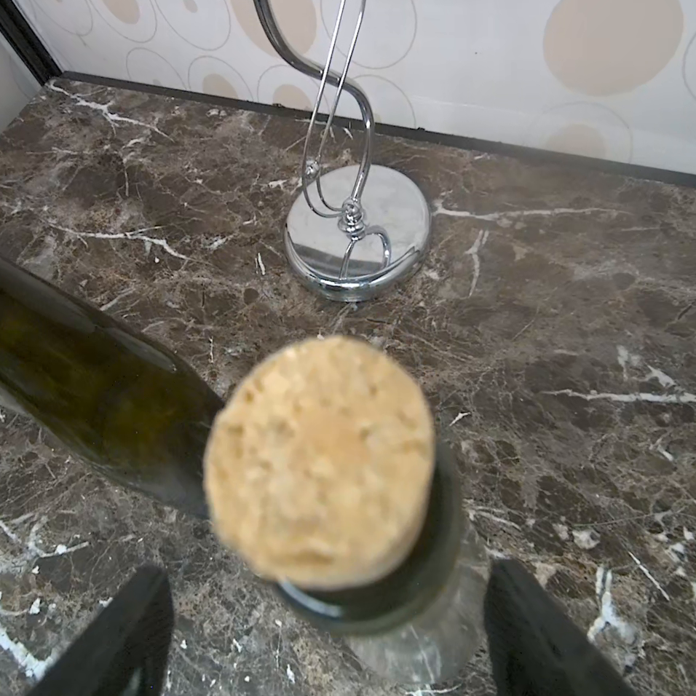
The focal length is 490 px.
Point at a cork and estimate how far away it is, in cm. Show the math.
Position in the image: (318, 452)
Endpoints: (204, 463), (434, 463)
Size in the image = 434 - 204 = 230 px
Actual size ≈ 2.3 cm
Depth = focal length × actual size / size in the image = 490 × 2.3 / 230 = 4.9 cm
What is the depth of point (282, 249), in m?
0.495
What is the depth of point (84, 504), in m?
0.408
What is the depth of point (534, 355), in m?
0.396
